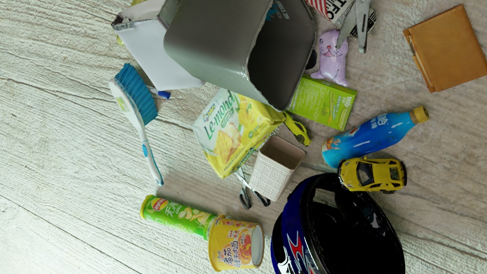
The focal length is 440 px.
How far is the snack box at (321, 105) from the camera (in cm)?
93.1
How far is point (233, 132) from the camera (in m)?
0.956
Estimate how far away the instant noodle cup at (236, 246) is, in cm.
112.1
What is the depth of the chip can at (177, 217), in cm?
121.2
